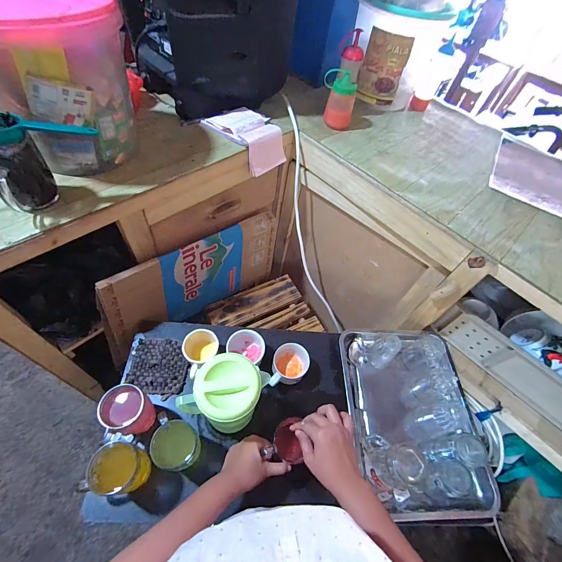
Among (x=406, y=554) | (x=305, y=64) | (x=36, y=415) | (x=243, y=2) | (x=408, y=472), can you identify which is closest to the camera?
(x=406, y=554)

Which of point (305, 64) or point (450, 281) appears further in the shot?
point (305, 64)

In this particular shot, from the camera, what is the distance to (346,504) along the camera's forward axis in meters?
0.420

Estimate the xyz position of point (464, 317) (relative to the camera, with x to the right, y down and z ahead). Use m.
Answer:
(0.477, 0.095, 0.772)

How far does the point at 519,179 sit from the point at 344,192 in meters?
0.463

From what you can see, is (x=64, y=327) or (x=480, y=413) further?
(x=480, y=413)

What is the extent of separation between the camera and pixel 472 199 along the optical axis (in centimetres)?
70.3

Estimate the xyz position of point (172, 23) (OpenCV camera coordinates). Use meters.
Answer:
(-0.222, -0.526, 0.606)

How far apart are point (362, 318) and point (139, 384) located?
0.702m

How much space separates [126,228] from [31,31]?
314 mm

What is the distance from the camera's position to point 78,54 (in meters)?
0.456

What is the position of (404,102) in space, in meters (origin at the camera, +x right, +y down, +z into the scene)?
(0.401, -0.580, 0.965)

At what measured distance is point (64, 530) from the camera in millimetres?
1087

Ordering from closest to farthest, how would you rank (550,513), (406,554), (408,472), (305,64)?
(406,554) < (408,472) < (305,64) < (550,513)

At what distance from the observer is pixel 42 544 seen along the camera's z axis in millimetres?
1052

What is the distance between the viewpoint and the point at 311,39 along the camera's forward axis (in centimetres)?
79.5

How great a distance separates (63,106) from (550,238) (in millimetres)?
988

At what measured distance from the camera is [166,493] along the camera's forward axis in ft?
1.880

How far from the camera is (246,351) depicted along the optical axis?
2.393 feet

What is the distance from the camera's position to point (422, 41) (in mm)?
858

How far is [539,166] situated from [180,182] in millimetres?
966

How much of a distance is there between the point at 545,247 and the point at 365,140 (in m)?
0.484

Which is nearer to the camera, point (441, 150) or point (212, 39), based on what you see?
point (212, 39)
